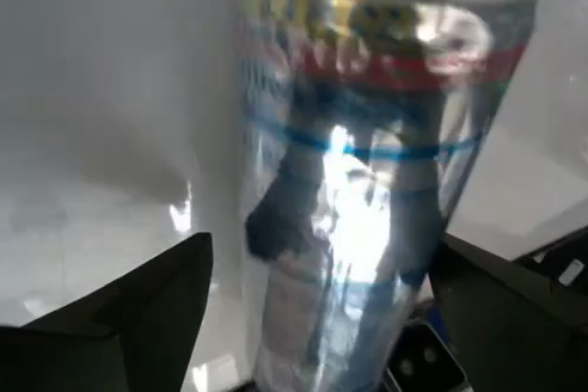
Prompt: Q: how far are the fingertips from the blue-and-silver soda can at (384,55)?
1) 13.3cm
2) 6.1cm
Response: 2

